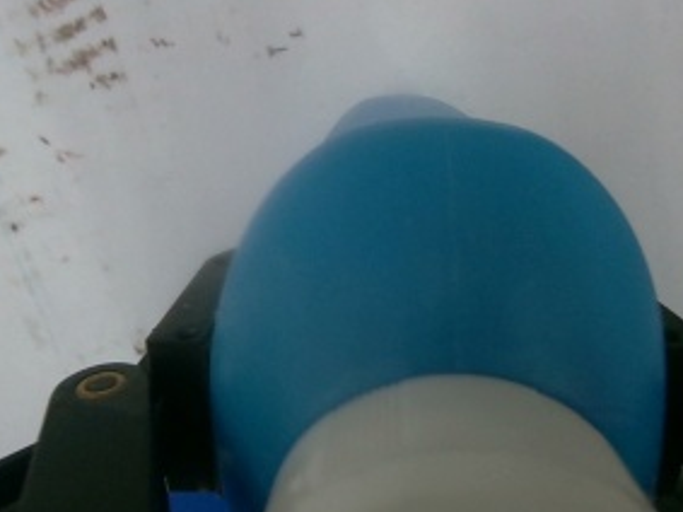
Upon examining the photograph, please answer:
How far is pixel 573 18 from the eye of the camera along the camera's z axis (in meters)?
0.186

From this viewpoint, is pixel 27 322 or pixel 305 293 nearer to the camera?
pixel 305 293

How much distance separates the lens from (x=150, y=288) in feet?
0.750

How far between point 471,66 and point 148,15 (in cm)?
12.3

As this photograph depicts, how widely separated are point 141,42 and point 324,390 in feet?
0.597

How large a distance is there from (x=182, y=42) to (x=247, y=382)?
16.8 cm

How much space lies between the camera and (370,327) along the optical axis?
66 mm

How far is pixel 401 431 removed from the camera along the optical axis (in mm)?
54

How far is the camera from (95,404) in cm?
6.8

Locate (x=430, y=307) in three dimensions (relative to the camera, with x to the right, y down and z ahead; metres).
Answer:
(0.011, 0.006, 0.065)

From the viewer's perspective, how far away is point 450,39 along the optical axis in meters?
0.191

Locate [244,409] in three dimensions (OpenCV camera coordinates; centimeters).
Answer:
(-1.3, 2.1, 7.2)

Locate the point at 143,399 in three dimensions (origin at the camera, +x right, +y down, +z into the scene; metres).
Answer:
(-0.026, 0.019, 0.069)

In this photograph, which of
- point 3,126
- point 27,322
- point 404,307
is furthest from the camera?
point 27,322

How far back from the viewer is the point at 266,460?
0.227 ft

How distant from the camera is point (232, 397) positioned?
73 mm

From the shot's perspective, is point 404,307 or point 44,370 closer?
point 404,307

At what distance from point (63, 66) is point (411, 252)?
19.5cm

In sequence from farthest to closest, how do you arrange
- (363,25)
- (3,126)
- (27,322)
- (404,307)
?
1. (27,322)
2. (3,126)
3. (363,25)
4. (404,307)

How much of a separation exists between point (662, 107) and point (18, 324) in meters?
0.284

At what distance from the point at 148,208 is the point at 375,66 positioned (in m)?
0.109

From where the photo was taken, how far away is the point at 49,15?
0.654 feet

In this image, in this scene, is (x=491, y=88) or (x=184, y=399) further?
(x=491, y=88)
